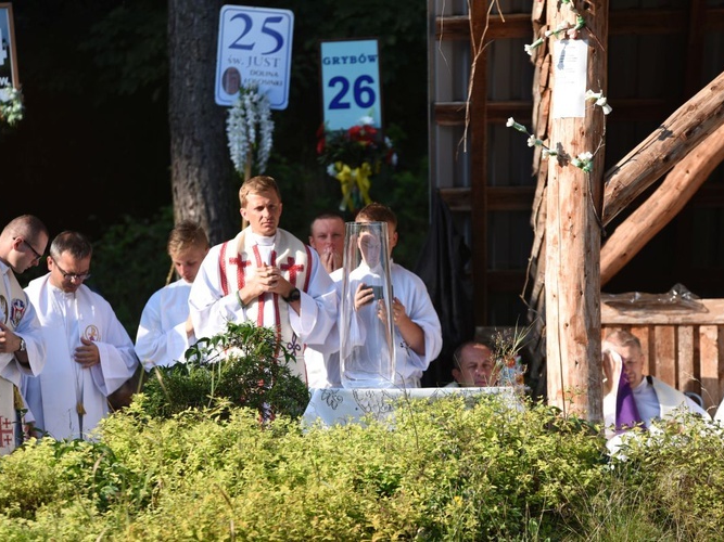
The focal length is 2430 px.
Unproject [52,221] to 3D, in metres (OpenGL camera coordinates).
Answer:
(-4.03, 0.64, -31.65)

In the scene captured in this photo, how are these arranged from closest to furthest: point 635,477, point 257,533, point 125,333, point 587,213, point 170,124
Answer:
1. point 257,533
2. point 635,477
3. point 587,213
4. point 125,333
5. point 170,124

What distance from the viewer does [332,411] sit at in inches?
401

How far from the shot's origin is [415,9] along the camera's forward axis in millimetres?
28832

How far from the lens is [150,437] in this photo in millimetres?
9089

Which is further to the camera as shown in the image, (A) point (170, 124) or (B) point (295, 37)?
(B) point (295, 37)

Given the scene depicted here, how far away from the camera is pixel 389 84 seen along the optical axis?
30.3m

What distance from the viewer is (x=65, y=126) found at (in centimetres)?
3171

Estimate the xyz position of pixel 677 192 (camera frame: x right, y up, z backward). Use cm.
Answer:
(210, 52, -1618)

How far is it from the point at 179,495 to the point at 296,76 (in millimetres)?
21548

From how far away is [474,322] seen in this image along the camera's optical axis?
1819 cm

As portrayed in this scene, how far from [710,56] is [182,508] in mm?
11569

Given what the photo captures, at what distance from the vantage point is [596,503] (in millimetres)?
8865

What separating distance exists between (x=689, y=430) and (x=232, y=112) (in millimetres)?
8893

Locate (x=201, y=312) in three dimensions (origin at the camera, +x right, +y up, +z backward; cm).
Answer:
(-82, -21, -1239)

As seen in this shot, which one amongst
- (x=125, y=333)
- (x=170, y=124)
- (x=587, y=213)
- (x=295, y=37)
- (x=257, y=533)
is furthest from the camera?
(x=295, y=37)

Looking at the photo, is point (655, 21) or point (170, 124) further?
point (170, 124)

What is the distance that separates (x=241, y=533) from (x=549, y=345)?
13.7ft

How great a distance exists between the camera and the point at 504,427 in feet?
30.0

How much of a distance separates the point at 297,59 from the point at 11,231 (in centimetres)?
1671

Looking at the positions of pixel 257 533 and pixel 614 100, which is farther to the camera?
pixel 614 100

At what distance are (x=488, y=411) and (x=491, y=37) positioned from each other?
25.6ft

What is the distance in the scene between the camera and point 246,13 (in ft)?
56.8
